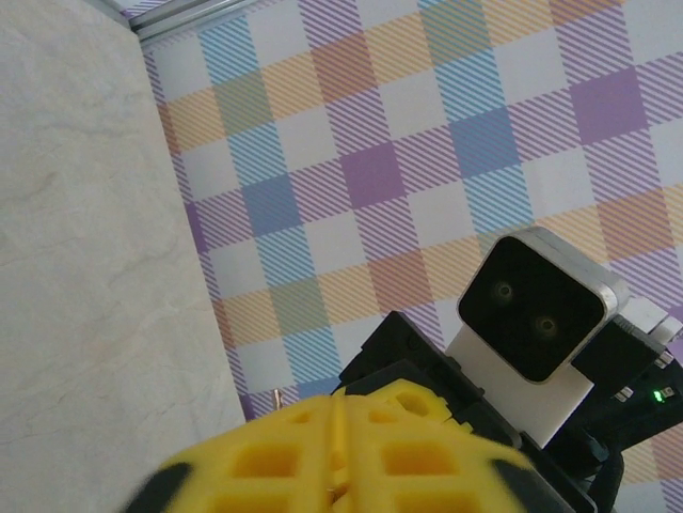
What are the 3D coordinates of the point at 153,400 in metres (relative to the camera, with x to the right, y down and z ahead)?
(-0.212, 0.165, 0.483)

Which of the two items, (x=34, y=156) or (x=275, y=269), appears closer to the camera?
(x=34, y=156)

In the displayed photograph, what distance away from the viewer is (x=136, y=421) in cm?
45.0

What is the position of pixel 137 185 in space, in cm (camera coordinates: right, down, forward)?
(-26.5, -9.7, 55.8)

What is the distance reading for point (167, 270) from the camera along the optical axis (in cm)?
57.5

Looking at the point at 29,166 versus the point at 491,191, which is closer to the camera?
the point at 29,166

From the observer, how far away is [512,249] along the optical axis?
14.4 centimetres

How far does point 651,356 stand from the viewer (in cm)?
13.0

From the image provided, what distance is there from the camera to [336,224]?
0.69 metres

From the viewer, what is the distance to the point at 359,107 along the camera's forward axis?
2.181 feet

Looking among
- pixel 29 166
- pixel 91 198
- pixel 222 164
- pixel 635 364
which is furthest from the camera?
pixel 222 164

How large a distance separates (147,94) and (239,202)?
21.4 centimetres

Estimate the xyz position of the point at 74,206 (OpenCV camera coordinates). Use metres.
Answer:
(-0.277, -0.054, 0.441)

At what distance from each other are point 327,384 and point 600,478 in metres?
0.54

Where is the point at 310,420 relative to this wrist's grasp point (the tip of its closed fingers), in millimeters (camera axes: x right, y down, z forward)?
(-6, -5, -15)

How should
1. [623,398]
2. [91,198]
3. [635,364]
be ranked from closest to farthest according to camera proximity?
[635,364] → [623,398] → [91,198]

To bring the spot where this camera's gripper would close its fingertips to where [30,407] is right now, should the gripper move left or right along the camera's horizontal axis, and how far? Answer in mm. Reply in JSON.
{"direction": "left", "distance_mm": 253}

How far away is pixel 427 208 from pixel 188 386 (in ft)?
1.43

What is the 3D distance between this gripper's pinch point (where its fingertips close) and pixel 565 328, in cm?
8.8

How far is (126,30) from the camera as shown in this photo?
0.62m

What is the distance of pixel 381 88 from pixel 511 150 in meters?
0.22

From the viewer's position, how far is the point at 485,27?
0.62 metres

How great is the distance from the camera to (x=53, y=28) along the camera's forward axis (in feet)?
1.57

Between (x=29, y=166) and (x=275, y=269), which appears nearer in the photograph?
(x=29, y=166)

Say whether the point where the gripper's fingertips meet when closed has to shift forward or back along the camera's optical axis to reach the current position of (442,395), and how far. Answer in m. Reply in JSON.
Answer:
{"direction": "forward", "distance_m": 0.065}

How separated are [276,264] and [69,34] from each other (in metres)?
0.41

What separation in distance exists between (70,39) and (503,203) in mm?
620
